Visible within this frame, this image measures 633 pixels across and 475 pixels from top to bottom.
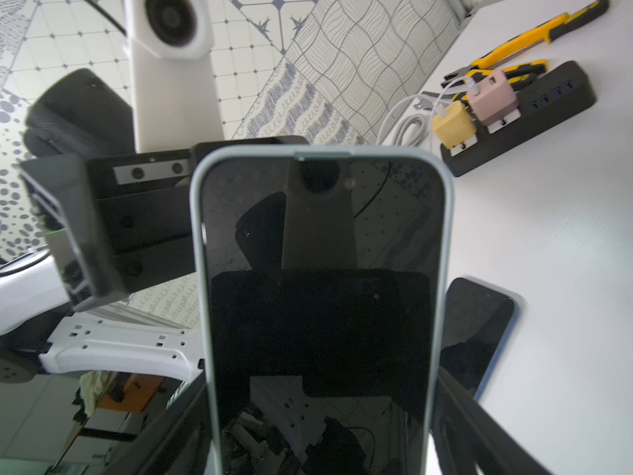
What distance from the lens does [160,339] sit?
1.273 ft

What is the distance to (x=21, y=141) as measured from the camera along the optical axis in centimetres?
49.6

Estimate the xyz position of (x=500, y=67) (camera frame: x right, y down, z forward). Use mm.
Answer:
(293, -253, 414)

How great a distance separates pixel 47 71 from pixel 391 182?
679mm

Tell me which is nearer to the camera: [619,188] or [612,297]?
[612,297]

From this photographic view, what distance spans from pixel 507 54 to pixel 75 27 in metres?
0.714

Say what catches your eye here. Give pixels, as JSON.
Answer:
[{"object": "pale green phone", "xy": [322, 287]}]

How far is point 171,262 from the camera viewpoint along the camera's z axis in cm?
15.2

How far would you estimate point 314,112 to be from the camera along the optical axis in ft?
2.007

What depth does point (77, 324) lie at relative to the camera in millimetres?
365

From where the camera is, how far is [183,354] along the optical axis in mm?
386

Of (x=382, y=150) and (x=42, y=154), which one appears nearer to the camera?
(x=382, y=150)

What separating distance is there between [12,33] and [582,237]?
2.725 ft

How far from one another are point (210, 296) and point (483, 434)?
0.079 m

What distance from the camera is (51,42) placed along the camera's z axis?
452 mm

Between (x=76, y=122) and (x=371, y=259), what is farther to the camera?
(x=76, y=122)

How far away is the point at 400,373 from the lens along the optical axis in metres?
0.084

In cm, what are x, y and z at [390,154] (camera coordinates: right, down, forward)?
(2.0, -2.1, 7.2)
